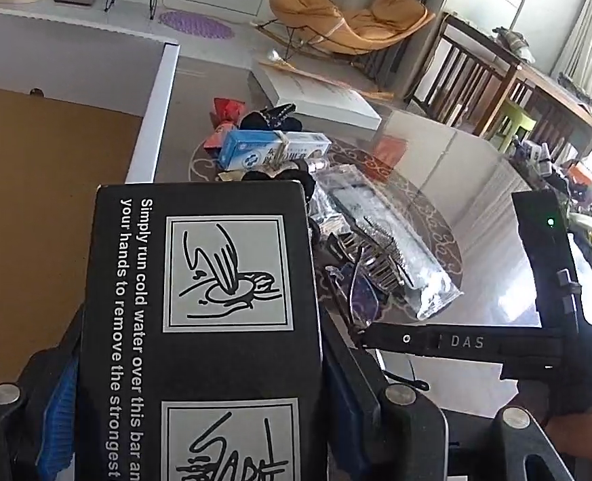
Tell me how far into the scene point column 308, row 1 sits, measured from the camera. I need it in mm. Roughly is fine.
2146 mm
Point column 430, row 131 nearer to the lens than point column 45, row 237? (Y/N)
N
How do point column 237, row 283 and point column 459, row 227 compare, which is closer to the camera?
point column 237, row 283
Which one is more in the foreground, point column 460, row 201 or point column 441, row 58?
point column 460, row 201
